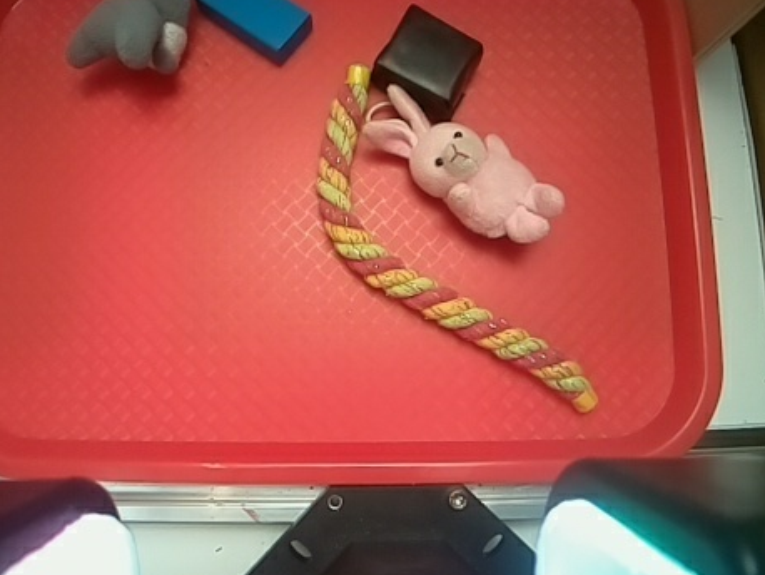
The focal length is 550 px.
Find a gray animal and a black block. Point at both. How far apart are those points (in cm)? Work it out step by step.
Gray animal: at (136, 27), depth ≈ 25.9 cm
Black block: at (428, 55), depth ≈ 28.0 cm
Offset across the image ≈ 14.5 cm
Depth offset = 28.0 - 25.9 = 2.1 cm
Total distance = √(offset across the image² + depth offset²) = √(14.5² + 2.1²) = 14.7 cm
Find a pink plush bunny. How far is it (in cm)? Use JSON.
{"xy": [478, 174], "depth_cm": 26.5}
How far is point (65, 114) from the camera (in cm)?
30.8
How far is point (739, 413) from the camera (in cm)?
28.1
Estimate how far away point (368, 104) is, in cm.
29.5
